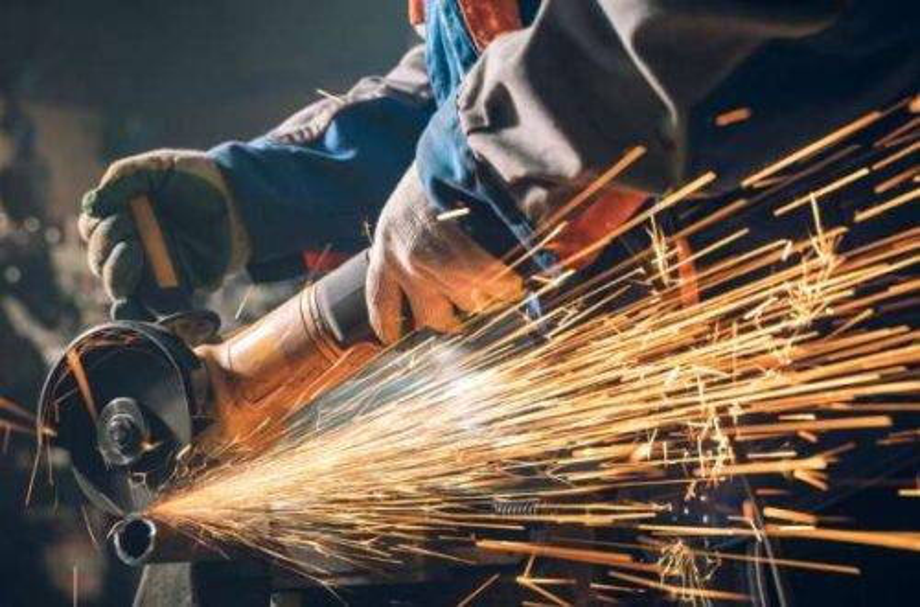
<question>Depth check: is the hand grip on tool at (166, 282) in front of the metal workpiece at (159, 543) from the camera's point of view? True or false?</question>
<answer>false</answer>
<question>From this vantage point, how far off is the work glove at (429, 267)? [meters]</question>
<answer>0.915</answer>
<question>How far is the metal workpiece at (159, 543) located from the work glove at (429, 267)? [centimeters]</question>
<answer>25.1</answer>
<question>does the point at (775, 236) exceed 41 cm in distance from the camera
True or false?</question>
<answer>true</answer>
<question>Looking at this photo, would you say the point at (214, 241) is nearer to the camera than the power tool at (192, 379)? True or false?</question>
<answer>false</answer>
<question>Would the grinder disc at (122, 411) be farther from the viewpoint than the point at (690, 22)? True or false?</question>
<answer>true</answer>
